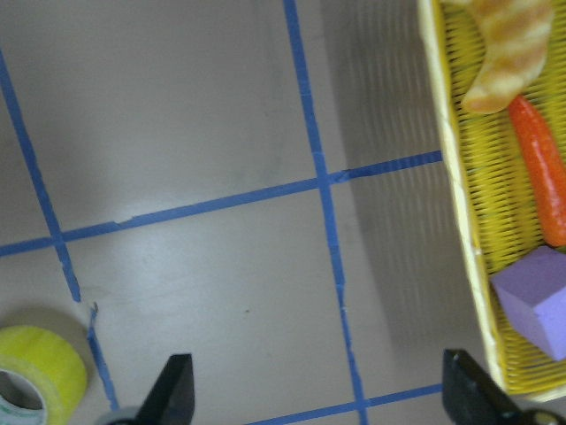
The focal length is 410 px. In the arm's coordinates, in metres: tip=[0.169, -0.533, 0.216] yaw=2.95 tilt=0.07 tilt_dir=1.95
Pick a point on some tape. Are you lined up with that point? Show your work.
Tape: at (42, 369)
Where the gripper would land: (290, 238)
Gap right in the image: about -0.215 m
Gap up in the image: about -0.099 m
Image right, in the arm's axes = (cos(yaw), sin(yaw)) = (cos(2.95), sin(2.95)) = (-0.982, 0.190)
Image up, in the arm's axes = (-sin(yaw), cos(yaw)) = (-0.190, -0.982)
Move = gap right * image right + gap up * image up = -0.215 * (-0.982, 0.190) + (-0.099) * (-0.190, -0.982) = (0.230, 0.056) m
Target = tip + move = (0.169, -0.533) + (0.230, 0.056) = (0.399, -0.477) m
Distance to move = sqrt(0.230^2 + 0.056^2) = 0.237 m
Lined up (within 0.02 m)? 0.237 >= 0.02, so no
